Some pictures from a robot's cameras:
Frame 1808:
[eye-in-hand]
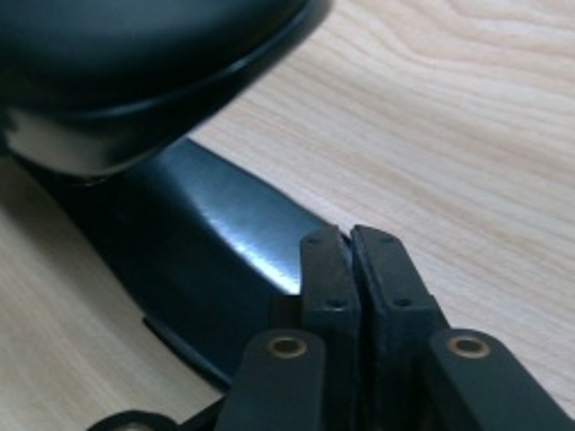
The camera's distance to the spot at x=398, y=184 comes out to 14 centimeters.
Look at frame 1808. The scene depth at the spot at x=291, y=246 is 12 centimeters.
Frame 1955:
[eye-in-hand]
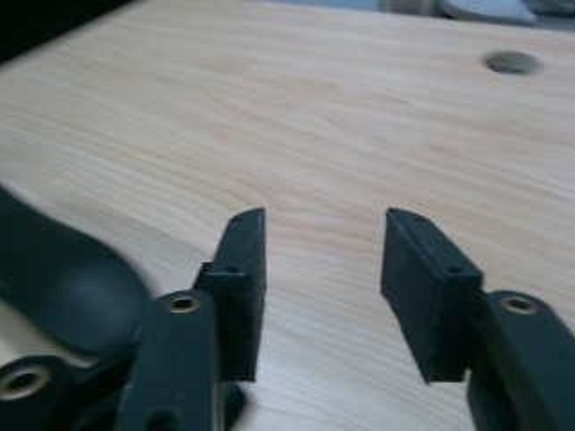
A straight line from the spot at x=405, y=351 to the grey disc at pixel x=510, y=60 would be 32 centimeters long.
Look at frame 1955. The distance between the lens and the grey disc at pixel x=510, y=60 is 37 centimeters.
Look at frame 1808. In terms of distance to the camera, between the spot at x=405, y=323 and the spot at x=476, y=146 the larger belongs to the spot at x=476, y=146.
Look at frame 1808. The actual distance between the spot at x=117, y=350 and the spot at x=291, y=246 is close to 6 centimeters.
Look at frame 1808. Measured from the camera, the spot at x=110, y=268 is 15 centimeters away.
